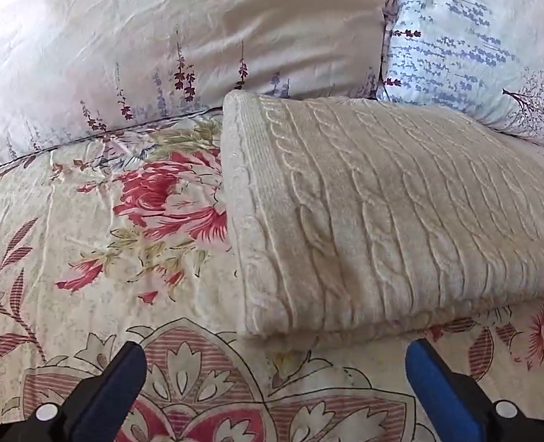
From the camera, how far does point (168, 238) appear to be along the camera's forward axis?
0.18 m

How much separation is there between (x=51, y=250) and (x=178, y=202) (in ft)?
0.32

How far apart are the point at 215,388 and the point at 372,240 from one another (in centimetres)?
8.9

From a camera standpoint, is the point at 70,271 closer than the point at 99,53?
Yes

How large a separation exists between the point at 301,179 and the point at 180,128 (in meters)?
0.20

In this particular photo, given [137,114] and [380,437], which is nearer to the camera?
[380,437]

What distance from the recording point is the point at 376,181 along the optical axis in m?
0.14

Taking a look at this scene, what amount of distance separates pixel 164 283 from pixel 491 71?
0.41m

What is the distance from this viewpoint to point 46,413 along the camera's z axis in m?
0.06

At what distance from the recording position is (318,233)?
0.13 m

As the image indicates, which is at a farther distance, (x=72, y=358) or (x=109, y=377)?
(x=72, y=358)

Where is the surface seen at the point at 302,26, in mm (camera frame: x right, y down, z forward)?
(29, -193, 272)

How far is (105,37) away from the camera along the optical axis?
0.726 ft

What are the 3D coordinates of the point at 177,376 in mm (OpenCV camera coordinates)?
(-40, 65, 119)

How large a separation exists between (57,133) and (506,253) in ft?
1.26

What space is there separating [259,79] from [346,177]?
203 millimetres

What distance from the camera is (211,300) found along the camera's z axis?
0.15m

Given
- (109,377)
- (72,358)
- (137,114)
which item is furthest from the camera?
(137,114)

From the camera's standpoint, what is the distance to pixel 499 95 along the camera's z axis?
297mm

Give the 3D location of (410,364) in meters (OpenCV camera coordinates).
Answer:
(0.050, 0.050, 0.098)

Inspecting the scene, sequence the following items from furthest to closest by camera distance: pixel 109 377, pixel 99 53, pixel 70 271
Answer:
pixel 99 53
pixel 70 271
pixel 109 377

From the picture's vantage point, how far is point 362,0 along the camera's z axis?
0.28 meters

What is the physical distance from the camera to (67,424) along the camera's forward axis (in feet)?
0.18
